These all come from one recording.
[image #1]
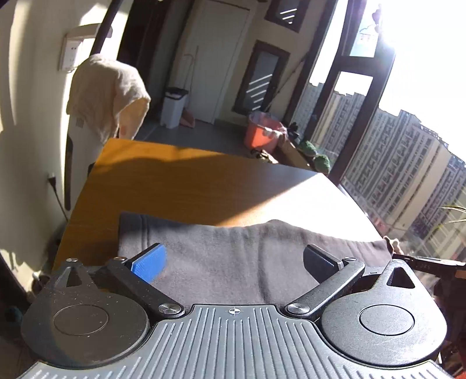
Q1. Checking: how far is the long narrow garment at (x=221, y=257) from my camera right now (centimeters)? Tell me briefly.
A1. Its depth is about 25 cm.

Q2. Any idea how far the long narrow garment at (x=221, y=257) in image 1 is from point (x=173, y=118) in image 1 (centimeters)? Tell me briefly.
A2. 203 cm

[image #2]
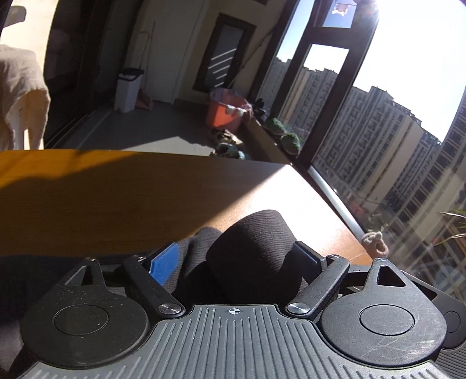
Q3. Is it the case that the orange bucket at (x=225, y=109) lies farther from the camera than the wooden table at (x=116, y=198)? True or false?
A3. True.

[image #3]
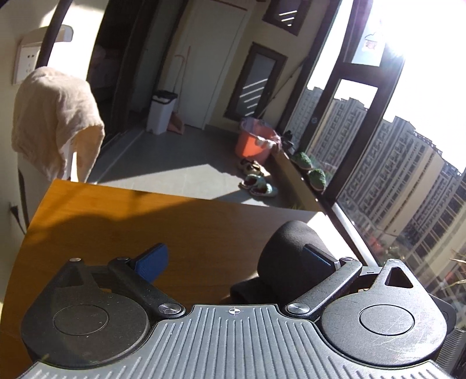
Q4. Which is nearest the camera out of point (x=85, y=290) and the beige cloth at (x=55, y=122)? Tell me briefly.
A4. Point (x=85, y=290), it seems.

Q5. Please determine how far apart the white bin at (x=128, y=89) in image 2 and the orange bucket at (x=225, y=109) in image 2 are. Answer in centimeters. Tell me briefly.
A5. That's roughly 90 cm.

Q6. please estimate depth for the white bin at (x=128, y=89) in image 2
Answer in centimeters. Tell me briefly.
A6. I'd estimate 157 cm.

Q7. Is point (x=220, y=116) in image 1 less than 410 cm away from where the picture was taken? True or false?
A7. True.

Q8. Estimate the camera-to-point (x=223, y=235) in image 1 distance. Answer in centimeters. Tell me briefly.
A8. Somewhere near 28 cm.

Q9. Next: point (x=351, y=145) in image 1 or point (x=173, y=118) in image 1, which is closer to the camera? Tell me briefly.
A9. Point (x=351, y=145) in image 1 sits closer.

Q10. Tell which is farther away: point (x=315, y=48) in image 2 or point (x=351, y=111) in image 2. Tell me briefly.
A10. Farther: point (x=315, y=48) in image 2

